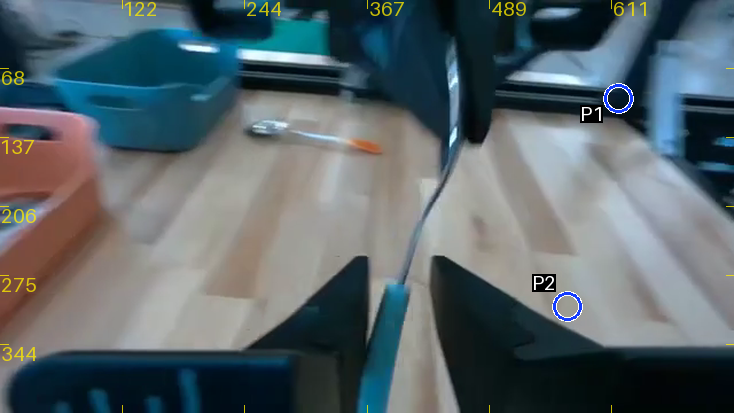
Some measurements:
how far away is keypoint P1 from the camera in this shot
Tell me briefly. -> About 54.6 centimetres.
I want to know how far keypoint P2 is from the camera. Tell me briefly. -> Roughly 28.0 centimetres.
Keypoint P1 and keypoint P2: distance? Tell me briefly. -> Looks like 42.0 centimetres.
